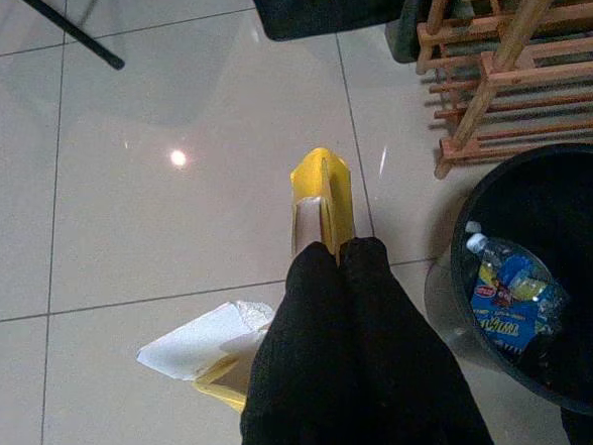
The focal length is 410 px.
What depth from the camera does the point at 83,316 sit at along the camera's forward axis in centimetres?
75.4

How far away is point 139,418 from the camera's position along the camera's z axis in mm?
697

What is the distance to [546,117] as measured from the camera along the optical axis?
70.6 cm

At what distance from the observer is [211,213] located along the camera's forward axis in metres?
0.759

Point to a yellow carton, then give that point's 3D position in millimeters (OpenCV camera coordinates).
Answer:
(323, 189), at (8, -10, 123)

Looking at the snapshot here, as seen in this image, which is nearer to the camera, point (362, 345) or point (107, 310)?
point (362, 345)

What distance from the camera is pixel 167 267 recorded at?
29.47 inches

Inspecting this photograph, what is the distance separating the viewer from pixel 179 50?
0.856 meters

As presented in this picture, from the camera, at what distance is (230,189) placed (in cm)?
76.5

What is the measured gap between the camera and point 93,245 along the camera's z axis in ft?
2.566

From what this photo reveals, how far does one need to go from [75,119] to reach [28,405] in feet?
1.799

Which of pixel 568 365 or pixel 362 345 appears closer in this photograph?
pixel 362 345

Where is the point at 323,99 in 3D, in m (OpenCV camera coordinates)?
(0.050, -0.234, 0.785)

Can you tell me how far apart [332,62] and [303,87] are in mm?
78

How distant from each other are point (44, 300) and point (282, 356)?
861 millimetres

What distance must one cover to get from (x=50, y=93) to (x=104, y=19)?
0.644ft

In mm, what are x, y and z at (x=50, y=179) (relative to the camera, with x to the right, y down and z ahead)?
(-490, -86, 829)

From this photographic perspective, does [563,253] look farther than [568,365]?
Yes
